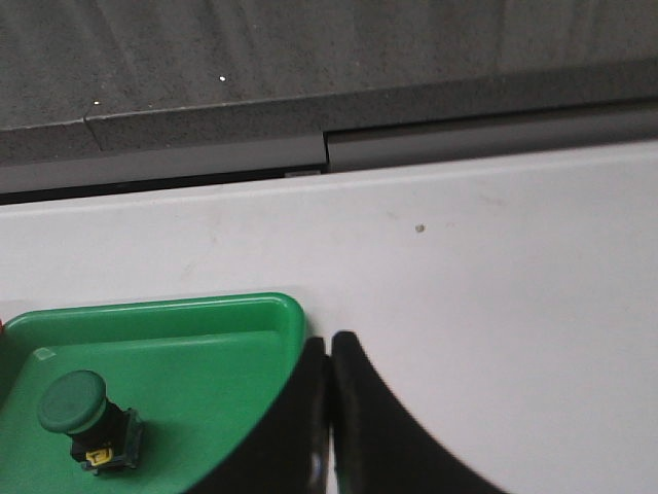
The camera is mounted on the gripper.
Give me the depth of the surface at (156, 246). ~0.498m
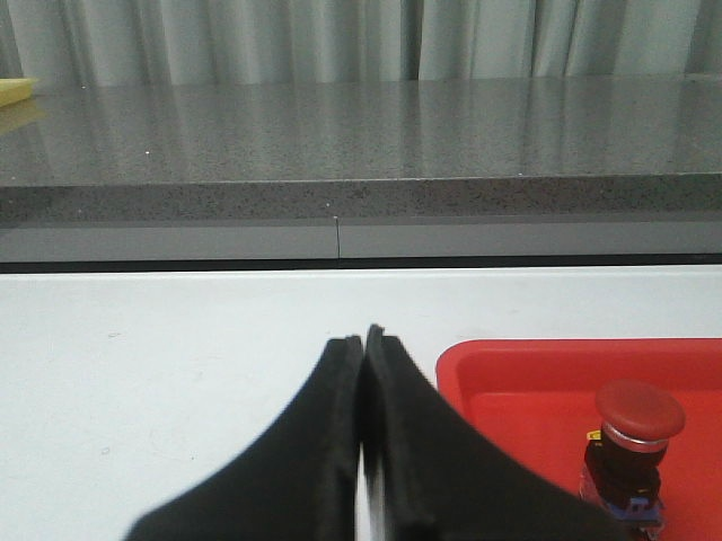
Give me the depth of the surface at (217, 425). ~0.369m
